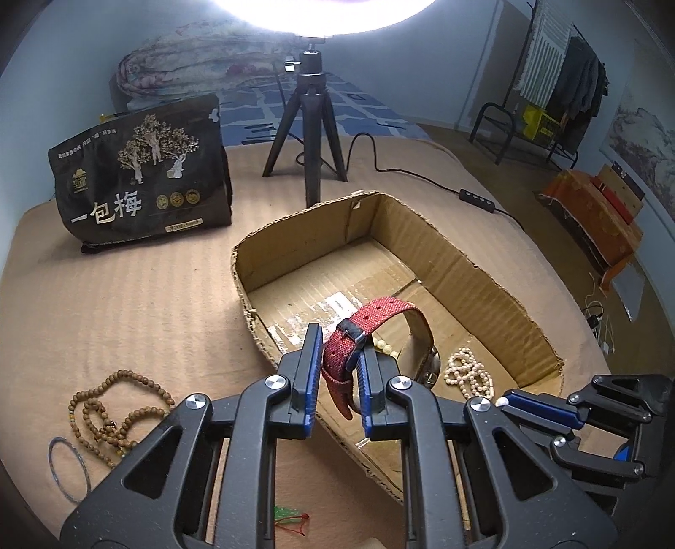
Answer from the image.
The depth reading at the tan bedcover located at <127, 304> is 19.8 cm.
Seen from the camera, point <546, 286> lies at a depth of 30.0 cm.
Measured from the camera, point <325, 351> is 10.6 cm away.
